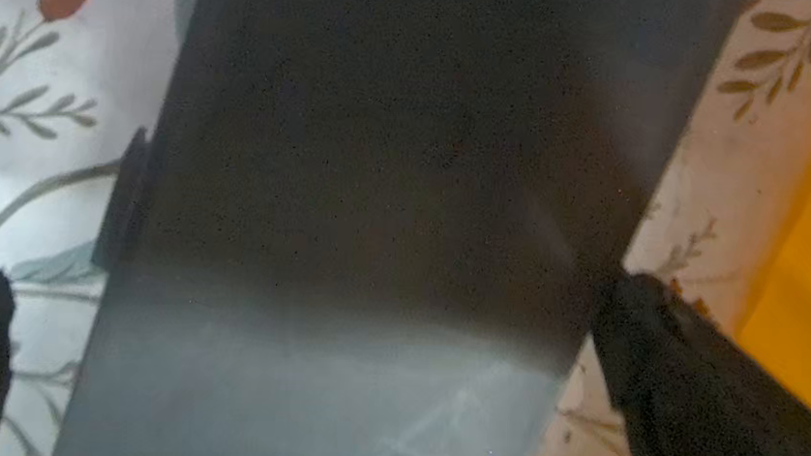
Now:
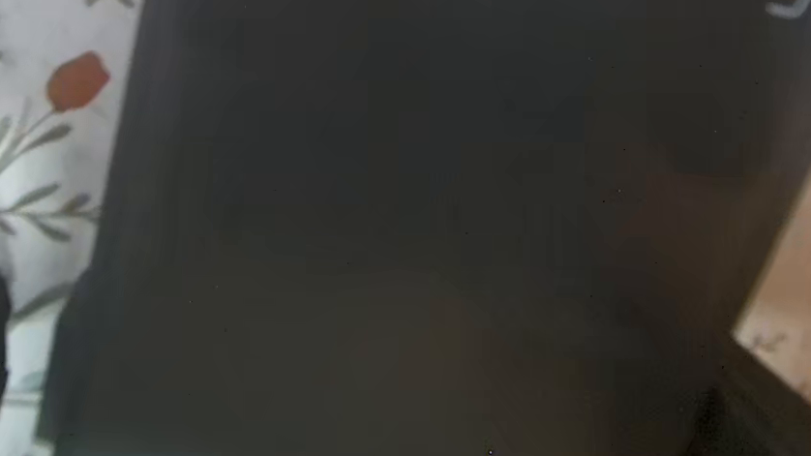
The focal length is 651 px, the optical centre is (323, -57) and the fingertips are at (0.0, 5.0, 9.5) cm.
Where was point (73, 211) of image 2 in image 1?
[59, 111]
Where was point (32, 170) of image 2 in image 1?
[24, 75]
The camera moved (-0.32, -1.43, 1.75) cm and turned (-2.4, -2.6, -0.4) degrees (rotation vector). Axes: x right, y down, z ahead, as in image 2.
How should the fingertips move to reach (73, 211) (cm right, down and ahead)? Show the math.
Match in image 1: (59, 111)
Lens distortion: small
With the camera's turn undone = (59, 111) rotated by (2.4, 2.6, 0.4) degrees = (94, 78)
Shift in y = 78 - 211 = -133 px
Pixels from centre = 78 - (-57) = 135 px
Depth = (focal length · move down - pixels from centre · move ahead) / shift = (651 · (-1.43) - 135 · 1.75) / (-133) = (-930.93 - 236.25) / (-133) = -1167.18 / (-133) = 8.8 cm
Right of the camera ≈ -3.4 cm
Down from the camera ≈ 3.4 cm
Offset = (right, down, depth) - fingertips = (-3.4, 3.4, 8.8) - (0.0, 5.0, 9.5) = (-3.4, -1.6, -0.7) cm
Between the fingers? no
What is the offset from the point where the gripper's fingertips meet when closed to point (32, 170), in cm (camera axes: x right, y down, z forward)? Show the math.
Match in image 1: (24, 75)
Lens distortion: small
With the camera's turn undone = (24, 75) rotated by (2.4, 2.6, 0.4) degrees = (60, 43)
Shift in y = 43 - 170 = -127 px
Pixels from centre = 43 - (-57) = 100 px
Depth = (focal length · move down - pixels from centre · move ahead) / shift = (651 · (-1.43) - 100 · 1.75) / (-127) = (-930.93 - 175) / (-127) = -1105.93 / (-127) = 8.7 cm
Right of the camera = (x - centre x) · depth / focal length = (32 - 323) · 8.7 / 651 = -3.9 cm
Down from the camera = (y - centre y) · depth / focal length = (170 - (-57)) · 8.7 / 651 = 3.0 cm
Offset = (right, down, depth) - fingertips = (-3.9, 3.0, 8.7) - (0.0, 5.0, 9.5) = (-3.9, -2.0, -0.8) cm
Between the fingers? no
